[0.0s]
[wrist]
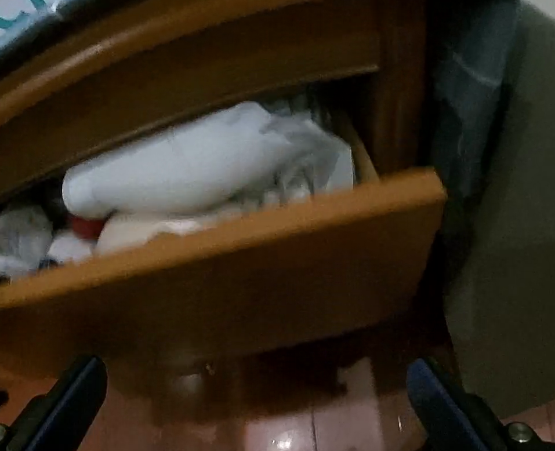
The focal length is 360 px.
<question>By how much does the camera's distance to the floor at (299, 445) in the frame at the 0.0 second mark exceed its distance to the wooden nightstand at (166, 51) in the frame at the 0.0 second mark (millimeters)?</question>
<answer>263 millimetres.</answer>
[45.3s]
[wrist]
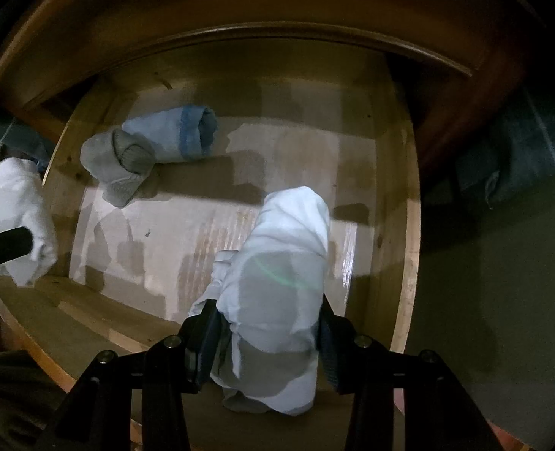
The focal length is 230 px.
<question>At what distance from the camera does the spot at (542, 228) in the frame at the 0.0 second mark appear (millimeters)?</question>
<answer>179 millimetres.</answer>
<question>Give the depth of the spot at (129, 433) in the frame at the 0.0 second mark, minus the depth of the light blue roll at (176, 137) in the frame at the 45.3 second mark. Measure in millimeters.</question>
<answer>294 millimetres.</answer>
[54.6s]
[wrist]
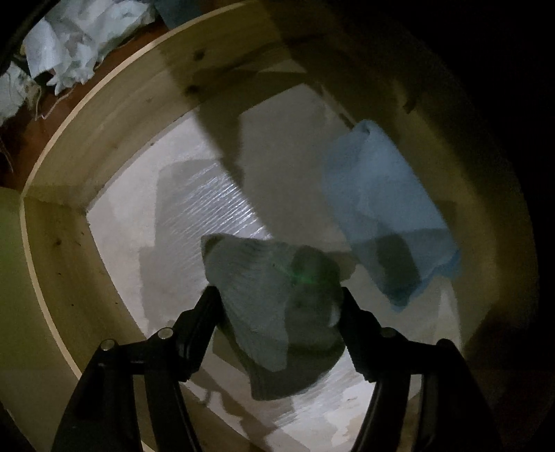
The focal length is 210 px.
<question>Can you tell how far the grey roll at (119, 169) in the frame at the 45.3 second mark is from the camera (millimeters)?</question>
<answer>163 millimetres.</answer>
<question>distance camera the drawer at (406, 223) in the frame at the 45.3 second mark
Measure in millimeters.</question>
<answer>124 millimetres.</answer>
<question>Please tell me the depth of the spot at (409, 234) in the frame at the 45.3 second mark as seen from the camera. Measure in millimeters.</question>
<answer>122 millimetres.</answer>
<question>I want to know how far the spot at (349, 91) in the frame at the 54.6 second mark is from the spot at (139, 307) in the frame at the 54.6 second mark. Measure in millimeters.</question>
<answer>240 millimetres.</answer>
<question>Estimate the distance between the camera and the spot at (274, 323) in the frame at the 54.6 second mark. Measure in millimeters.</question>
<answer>102 millimetres.</answer>
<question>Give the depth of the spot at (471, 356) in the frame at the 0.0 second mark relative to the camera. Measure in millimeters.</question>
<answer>316 millimetres.</answer>
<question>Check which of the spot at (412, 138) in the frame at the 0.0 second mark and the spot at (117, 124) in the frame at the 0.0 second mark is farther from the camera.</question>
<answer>The spot at (412, 138) in the frame at the 0.0 second mark.</answer>
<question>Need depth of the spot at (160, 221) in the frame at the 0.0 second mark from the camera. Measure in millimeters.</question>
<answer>228 millimetres.</answer>
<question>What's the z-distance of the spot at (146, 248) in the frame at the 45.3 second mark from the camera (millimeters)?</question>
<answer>208 millimetres.</answer>
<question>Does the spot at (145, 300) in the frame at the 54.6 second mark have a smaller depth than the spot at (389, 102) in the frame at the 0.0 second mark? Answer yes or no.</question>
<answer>Yes.</answer>
